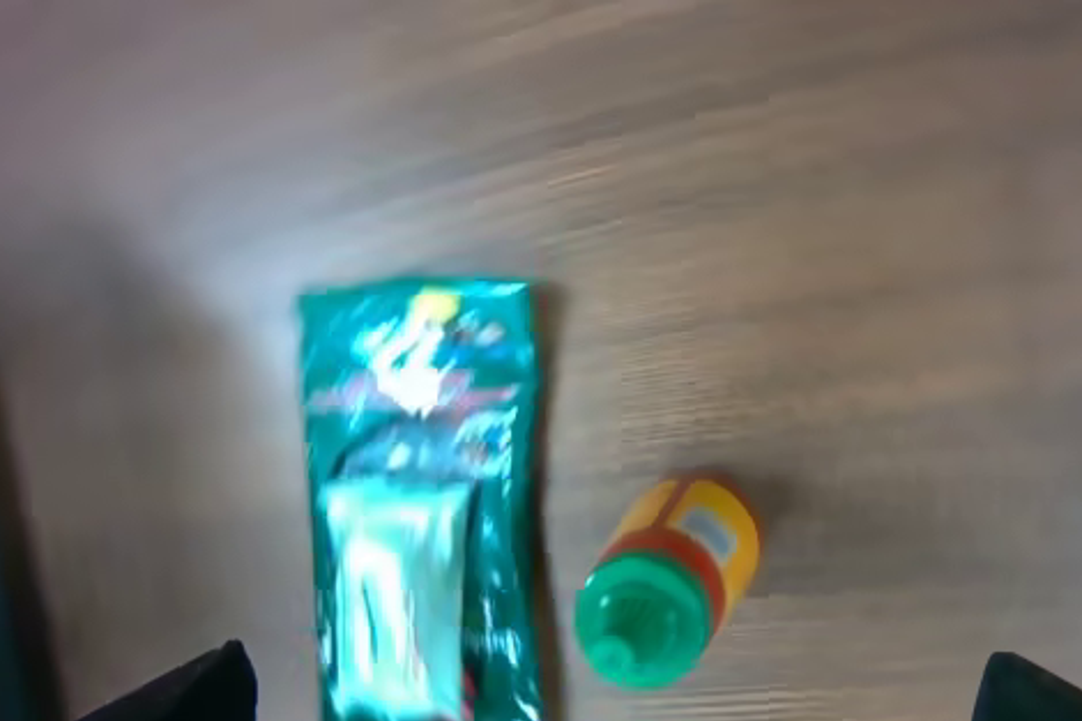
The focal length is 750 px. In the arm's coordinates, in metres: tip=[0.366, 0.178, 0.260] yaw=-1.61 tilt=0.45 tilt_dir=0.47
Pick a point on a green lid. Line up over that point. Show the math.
Green lid: pixel (638, 600)
Going straight down, the gripper lands at: (746, 465)
Offset right in the image ≈ -0.021 m
Offset up in the image ≈ -0.025 m
Image right, in the arm's axes = (cos(yaw), sin(yaw)) = (cos(-1.61), sin(-1.61)) = (-0.039, -0.999)
Image up, in the arm's axes = (-sin(yaw), cos(yaw)) = (0.999, -0.039)
Move = offset right × image right + offset up × image up = -0.021 × (-0.039, -0.999) + (-0.025) × (0.999, -0.039) = (-0.024, 0.022) m
Goal = tip + move = (0.366, 0.178) + (-0.024, 0.022) = (0.342, 0.200) m
Length of the move = √((-0.024)² + 0.022²) = 0.033 m
Already lined up (within 0.02 m)? 0.033 ≥ 0.02, so no
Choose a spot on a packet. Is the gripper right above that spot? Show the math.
Packet: pixel (420, 365)
Going straight down, the gripper lands at: (746, 465)
Offset right in the image ≈ -0.162 m
Offset up in the image ≈ 0.048 m
Image right, in the arm's axes = (cos(yaw), sin(yaw)) = (cos(-1.61), sin(-1.61)) = (-0.039, -0.999)
Image up, in the arm's axes = (-sin(yaw), cos(yaw)) = (0.999, -0.039)
Move = offset right × image right + offset up × image up = -0.162 × (-0.039, -0.999) + 0.048 × (0.999, -0.039) = (0.054, 0.160) m
Goal = tip + move = (0.366, 0.178) + (0.054, 0.160) = (0.420, 0.338) m
Length of the move = √(0.054² + 0.160²) = 0.169 m
Lined up (within 0.02 m)? 0.169 ≥ 0.02, so no
